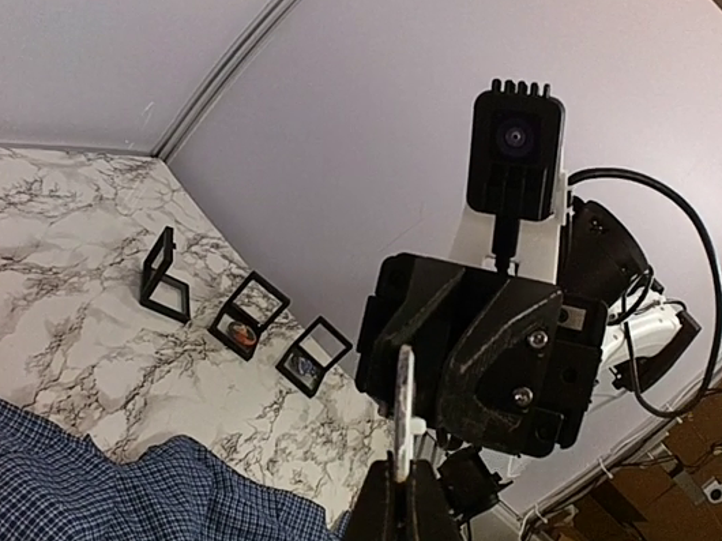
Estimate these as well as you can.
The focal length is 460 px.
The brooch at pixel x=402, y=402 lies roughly 2.1 centimetres from the fingertips.
